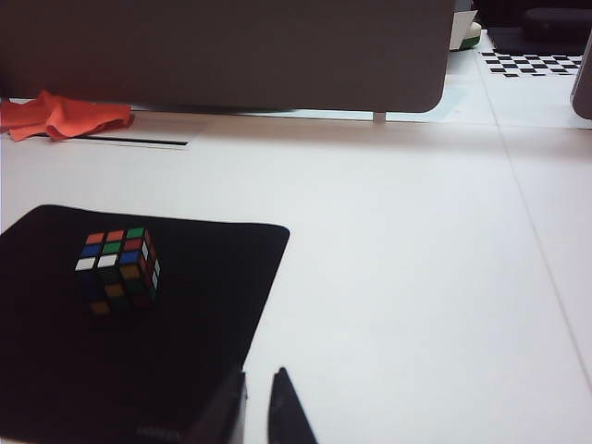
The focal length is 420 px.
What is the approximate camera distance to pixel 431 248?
0.470m

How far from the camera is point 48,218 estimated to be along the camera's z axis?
55.3cm

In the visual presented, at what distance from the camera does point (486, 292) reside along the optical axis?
41.1 centimetres

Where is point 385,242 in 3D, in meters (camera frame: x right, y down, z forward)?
(0.096, 0.025, 0.482)

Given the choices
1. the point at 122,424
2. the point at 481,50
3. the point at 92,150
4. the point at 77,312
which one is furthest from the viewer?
the point at 481,50

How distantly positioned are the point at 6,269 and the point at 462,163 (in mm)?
603

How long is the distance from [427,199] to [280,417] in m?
0.503

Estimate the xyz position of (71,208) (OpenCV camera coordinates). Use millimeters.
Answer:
(-310, -16, 572)

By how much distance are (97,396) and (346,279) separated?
9.63 inches

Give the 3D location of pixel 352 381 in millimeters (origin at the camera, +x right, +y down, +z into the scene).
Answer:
(42, 130, 341)

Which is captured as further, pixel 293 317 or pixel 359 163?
pixel 359 163

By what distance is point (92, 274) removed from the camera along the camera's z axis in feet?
1.251

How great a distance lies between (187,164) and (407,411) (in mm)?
490

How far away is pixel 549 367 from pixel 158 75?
0.758 meters

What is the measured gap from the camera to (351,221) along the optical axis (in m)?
0.519

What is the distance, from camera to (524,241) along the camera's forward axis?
0.471 meters

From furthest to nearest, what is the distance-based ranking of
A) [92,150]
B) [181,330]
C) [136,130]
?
1. [136,130]
2. [92,150]
3. [181,330]

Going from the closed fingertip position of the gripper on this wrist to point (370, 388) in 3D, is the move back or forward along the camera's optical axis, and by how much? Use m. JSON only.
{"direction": "forward", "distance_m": 0.240}

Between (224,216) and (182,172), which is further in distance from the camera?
(182,172)

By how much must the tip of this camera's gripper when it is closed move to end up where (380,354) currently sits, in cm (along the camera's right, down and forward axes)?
(7.7, 7.8, 26.5)

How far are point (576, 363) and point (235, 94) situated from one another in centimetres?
65.6

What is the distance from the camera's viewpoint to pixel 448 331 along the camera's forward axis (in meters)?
0.376

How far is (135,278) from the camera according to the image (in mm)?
392

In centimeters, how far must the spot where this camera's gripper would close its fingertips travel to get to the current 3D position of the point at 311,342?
28.8

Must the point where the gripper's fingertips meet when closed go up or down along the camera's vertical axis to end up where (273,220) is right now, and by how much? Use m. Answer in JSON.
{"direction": "up", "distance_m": 0.037}

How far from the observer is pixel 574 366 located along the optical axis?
1.118 feet

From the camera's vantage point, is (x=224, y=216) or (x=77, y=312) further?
(x=224, y=216)
